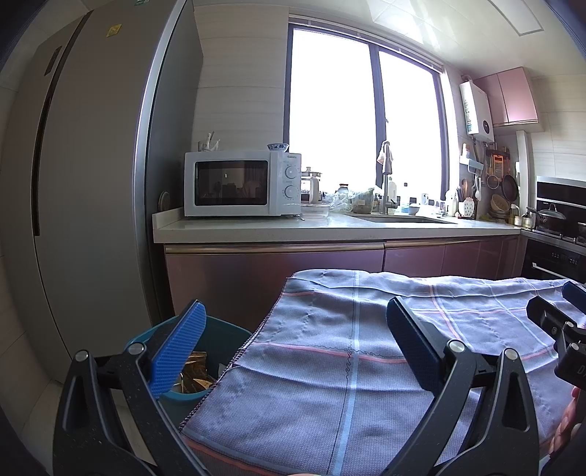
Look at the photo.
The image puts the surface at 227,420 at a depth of 0.140 meters.
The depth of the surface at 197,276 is 0.627 meters.
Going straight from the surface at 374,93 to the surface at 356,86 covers 0.147 meters.
